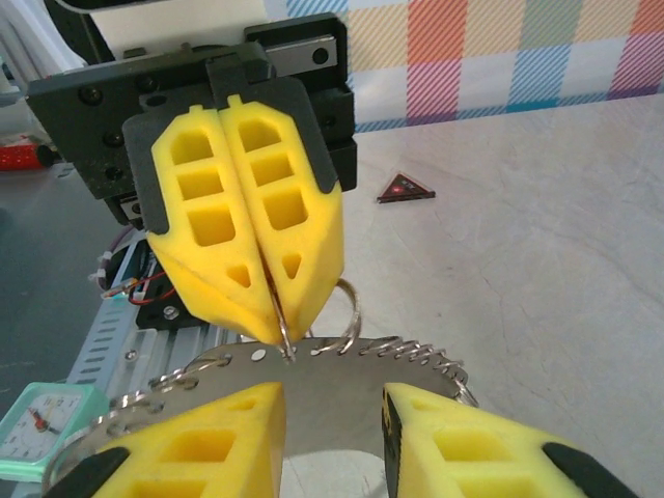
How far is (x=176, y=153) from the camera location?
108mm

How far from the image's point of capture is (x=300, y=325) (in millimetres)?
98

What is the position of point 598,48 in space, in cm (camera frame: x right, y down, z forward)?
(43.3, -32.3, 64.5)

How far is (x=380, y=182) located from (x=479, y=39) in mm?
304

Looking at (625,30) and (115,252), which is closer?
(115,252)

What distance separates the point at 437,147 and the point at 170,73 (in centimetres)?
50.9

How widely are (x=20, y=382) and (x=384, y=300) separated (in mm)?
326

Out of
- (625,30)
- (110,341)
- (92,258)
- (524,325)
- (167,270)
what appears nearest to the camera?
(167,270)

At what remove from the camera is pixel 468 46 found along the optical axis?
62.7 centimetres

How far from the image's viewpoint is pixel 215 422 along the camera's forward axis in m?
0.07

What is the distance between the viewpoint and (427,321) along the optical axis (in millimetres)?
353

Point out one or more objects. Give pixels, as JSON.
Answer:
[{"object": "jagged keyring", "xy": [409, 351]}]

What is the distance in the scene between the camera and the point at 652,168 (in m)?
0.49

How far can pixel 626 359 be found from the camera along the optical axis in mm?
306

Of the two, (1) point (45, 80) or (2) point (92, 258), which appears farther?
(2) point (92, 258)

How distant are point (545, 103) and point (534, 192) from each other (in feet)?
1.05

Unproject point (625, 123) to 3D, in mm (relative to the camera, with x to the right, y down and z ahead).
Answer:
(424, -180, 575)

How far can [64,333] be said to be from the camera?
386 mm
